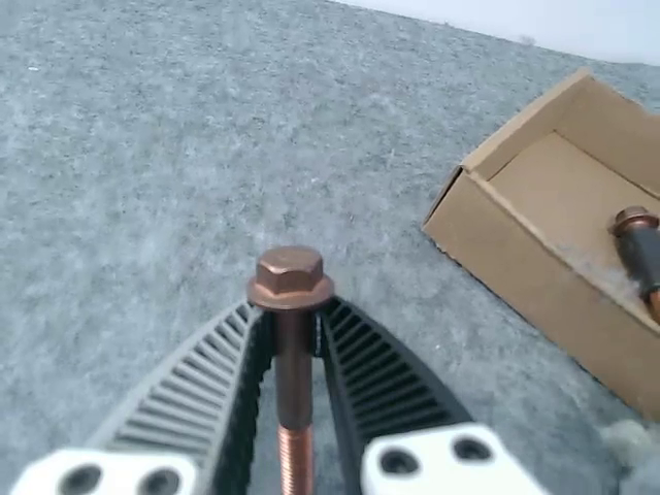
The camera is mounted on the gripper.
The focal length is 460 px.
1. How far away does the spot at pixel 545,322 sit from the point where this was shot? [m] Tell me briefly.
0.178 meters.
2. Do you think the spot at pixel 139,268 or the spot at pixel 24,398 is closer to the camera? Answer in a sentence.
The nearer one is the spot at pixel 24,398.
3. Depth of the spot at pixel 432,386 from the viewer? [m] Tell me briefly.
Estimated at 0.092 meters.
